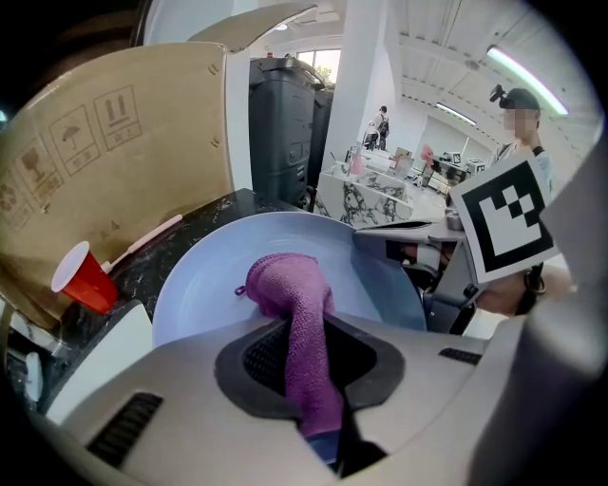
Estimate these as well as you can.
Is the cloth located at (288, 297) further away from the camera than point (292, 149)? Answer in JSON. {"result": false}
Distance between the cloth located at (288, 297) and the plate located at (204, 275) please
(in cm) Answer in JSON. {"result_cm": 10.9}
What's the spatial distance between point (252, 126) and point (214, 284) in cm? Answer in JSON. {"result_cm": 76.8}
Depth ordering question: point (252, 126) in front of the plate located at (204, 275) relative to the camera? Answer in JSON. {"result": false}
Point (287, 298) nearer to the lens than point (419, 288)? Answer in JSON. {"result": true}
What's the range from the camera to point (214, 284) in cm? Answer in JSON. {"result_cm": 14.2}
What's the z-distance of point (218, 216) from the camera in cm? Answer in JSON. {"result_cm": 24.2}
